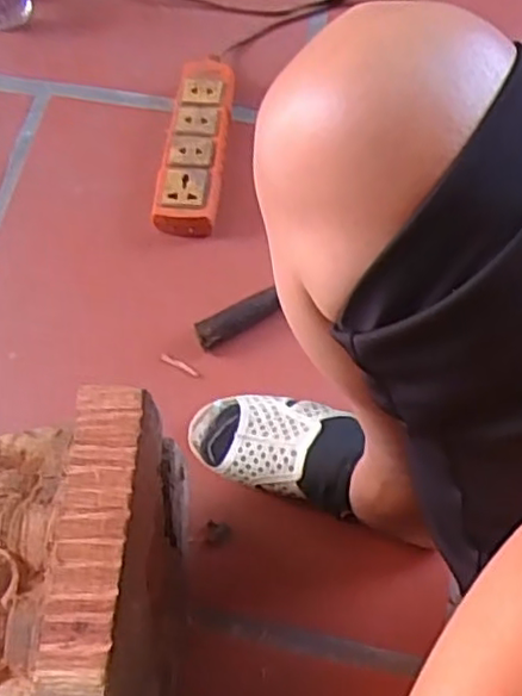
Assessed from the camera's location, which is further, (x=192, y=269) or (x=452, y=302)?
(x=192, y=269)

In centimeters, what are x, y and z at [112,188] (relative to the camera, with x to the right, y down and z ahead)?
(-16.1, -17.2, 81.9)

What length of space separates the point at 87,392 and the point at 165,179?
34.7 cm

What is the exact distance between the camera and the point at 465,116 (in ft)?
0.842

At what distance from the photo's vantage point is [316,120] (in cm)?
26.7

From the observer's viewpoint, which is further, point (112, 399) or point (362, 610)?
point (362, 610)

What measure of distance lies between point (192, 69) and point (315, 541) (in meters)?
0.521

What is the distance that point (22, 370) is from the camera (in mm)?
723

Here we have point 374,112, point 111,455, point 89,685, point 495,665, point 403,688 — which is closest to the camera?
point 374,112

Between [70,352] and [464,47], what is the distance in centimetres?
54.1

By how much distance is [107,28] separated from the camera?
3.090 feet

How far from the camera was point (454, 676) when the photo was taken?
1.057ft

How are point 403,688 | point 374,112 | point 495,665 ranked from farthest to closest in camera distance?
point 403,688 > point 495,665 > point 374,112

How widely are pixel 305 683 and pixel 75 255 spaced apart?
470 mm

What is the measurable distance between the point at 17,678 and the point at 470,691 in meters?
0.254

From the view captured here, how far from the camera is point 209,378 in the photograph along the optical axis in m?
0.709

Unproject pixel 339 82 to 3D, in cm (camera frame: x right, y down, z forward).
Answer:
(2.7, -9.1, 26.2)

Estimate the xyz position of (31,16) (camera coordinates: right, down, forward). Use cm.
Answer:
(-27.8, -40.1, 92.0)

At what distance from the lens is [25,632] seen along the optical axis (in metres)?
0.425

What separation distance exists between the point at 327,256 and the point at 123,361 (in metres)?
0.459

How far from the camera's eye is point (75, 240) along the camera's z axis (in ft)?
2.596

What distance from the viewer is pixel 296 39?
871 millimetres

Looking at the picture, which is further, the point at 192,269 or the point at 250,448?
the point at 192,269
